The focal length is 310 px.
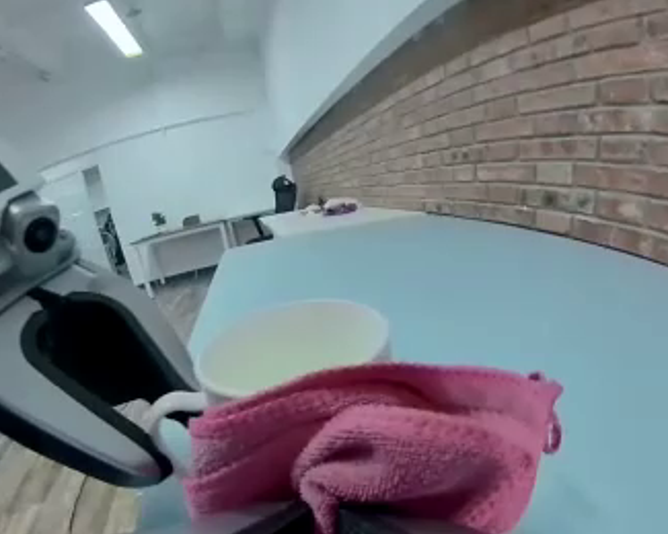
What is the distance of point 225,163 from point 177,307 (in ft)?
6.848

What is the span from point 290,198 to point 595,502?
139.35 inches

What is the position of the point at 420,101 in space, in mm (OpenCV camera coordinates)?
(318, -633, 1149)

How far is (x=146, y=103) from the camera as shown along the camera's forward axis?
3.803 meters

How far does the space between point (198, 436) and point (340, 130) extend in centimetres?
219.6

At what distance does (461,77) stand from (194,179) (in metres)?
3.927

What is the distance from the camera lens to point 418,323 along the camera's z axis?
1.040 feet

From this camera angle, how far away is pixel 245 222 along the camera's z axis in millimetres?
4022

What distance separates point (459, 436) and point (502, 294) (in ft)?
1.103

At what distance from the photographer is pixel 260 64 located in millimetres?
3972

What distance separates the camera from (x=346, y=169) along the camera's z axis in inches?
82.40

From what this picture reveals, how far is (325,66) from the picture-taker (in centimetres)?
167.4

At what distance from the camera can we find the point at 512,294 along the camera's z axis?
36.4cm

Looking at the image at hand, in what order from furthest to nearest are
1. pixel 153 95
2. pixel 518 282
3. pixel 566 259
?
pixel 153 95, pixel 566 259, pixel 518 282

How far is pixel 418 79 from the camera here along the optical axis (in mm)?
1121

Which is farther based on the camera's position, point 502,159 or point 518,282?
point 502,159

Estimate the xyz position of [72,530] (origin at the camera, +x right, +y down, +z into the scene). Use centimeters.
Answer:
(-96.6, 87.5, 64.1)

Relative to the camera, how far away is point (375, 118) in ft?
5.050

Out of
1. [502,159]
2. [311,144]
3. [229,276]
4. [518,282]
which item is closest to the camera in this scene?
[518,282]

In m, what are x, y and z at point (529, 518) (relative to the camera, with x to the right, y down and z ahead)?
(0.091, 0.107, 0.096)

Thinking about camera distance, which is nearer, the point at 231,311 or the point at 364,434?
the point at 364,434

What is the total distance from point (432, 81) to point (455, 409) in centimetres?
122.4

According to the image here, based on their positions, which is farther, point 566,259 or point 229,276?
point 229,276
